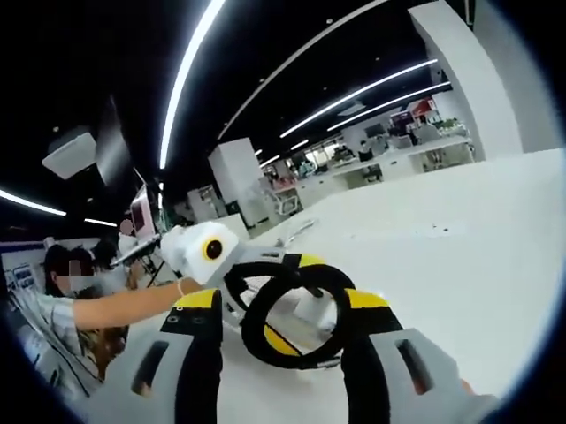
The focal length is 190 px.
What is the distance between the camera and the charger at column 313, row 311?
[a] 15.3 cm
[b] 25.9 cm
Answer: [a] 15.3 cm
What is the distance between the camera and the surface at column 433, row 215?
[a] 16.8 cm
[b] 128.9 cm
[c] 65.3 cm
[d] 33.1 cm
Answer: [d] 33.1 cm
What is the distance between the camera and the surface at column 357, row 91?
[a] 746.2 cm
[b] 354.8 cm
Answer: [b] 354.8 cm
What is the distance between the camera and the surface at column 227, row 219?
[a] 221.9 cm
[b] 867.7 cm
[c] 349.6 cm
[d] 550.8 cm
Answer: [a] 221.9 cm
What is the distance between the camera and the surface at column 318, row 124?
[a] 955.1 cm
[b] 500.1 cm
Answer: [b] 500.1 cm
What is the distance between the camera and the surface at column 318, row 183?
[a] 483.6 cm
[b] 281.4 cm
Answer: [b] 281.4 cm
